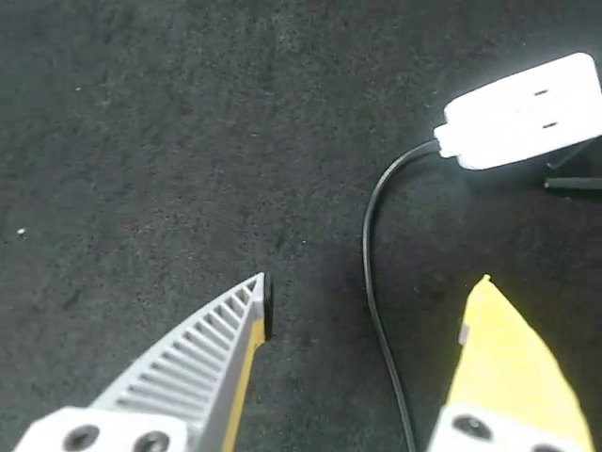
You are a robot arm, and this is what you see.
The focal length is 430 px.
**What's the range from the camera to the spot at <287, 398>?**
0.161 metres or so.

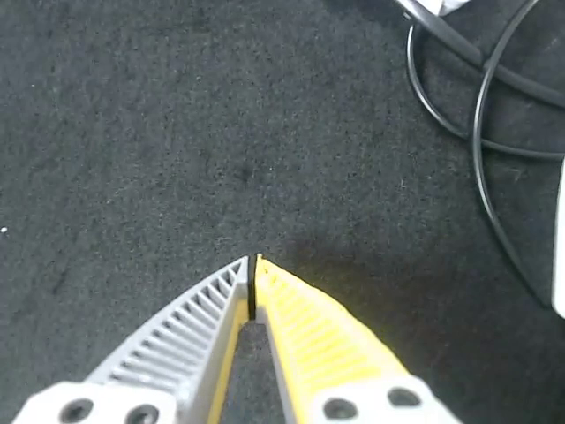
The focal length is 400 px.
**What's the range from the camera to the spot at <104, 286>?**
0.152 metres or so.

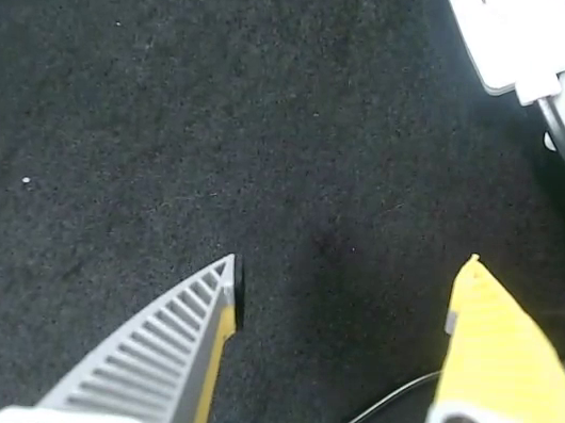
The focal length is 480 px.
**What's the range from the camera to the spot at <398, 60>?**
0.168 metres or so.

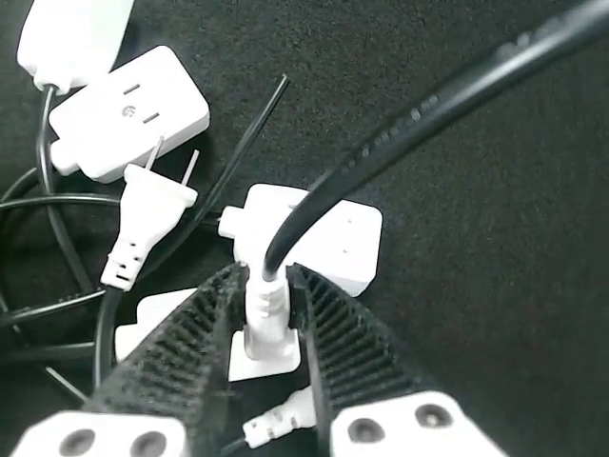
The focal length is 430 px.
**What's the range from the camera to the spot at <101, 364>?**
0.128 metres or so.

